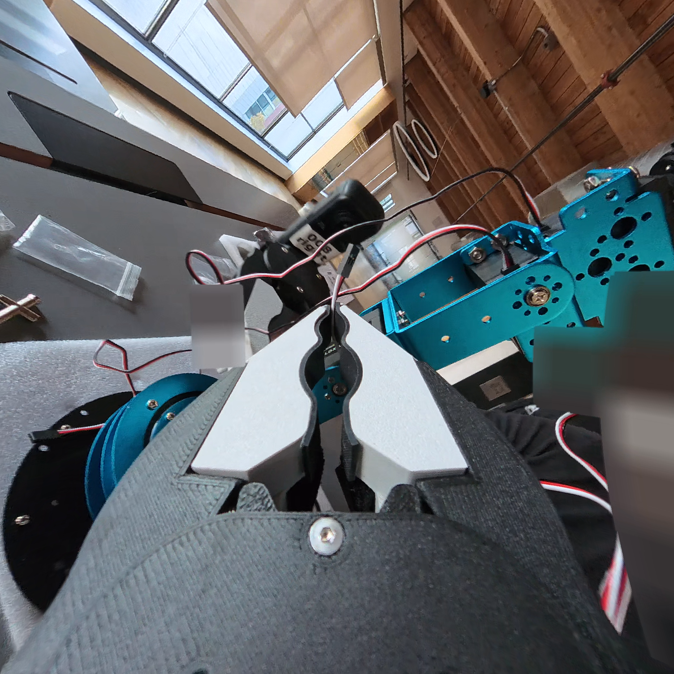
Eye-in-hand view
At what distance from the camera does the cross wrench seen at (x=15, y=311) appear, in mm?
about 217 mm
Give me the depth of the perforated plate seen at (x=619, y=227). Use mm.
about 109 mm
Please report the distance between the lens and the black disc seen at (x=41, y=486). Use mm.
about 178 mm
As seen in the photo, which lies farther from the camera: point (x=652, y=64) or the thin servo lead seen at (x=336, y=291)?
point (x=652, y=64)
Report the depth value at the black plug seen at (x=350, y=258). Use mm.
about 144 mm
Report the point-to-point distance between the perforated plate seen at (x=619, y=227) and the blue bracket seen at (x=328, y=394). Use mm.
about 133 mm
